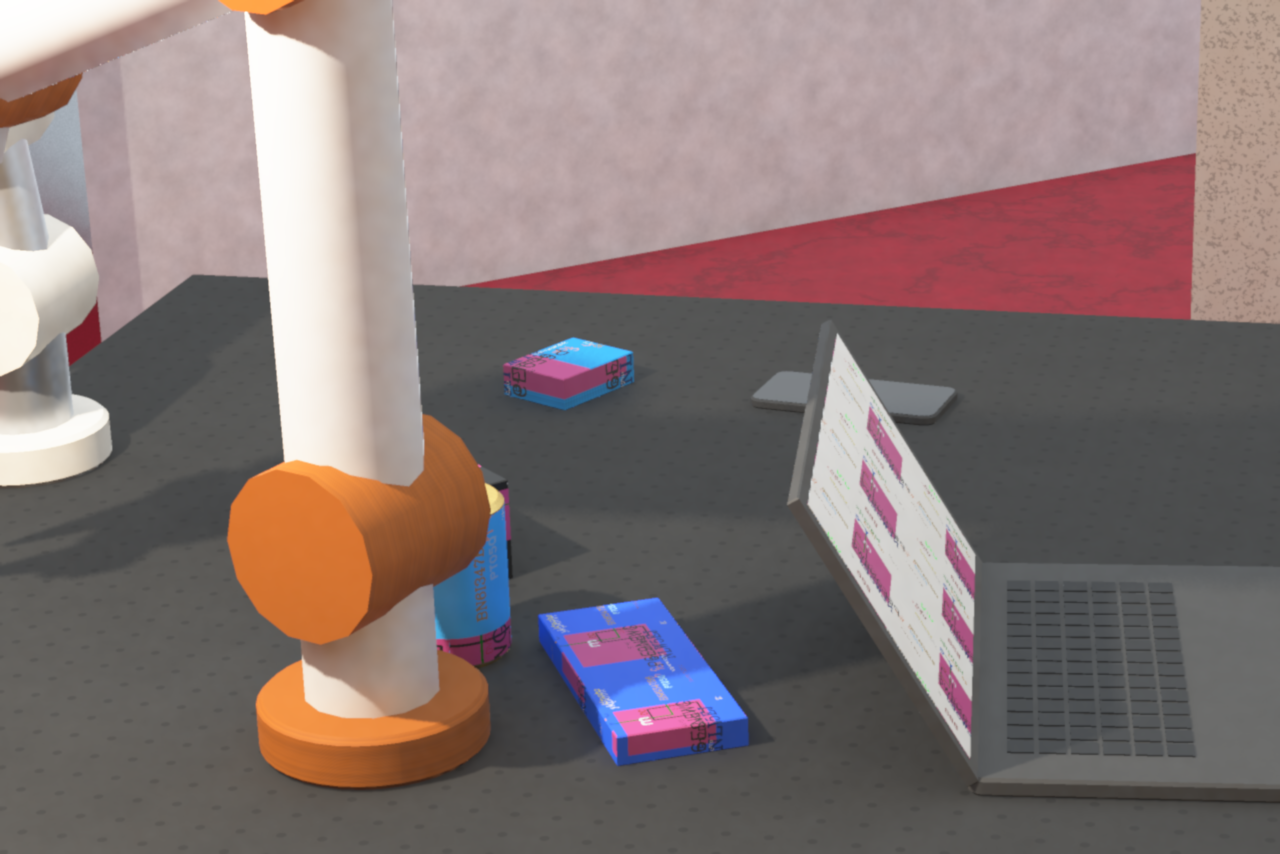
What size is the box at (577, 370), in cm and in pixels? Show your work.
Real span ≈ 10.5 cm
Opposite edges: (511, 396), (628, 351)
Span in pixels = √((628 − 511)² + (396 − 351)²) = 125 px
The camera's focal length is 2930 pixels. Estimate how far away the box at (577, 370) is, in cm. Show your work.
Distance = focal length × real span / span in pixels = 2930 × 10.5 / 125 = 246.1 cm
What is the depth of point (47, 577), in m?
2.095
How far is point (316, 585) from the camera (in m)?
1.731
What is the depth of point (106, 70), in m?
4.562
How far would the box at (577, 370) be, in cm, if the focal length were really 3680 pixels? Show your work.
Distance = focal length × real span / span in pixels = 3680 × 10.5 / 125 = 309.1 cm
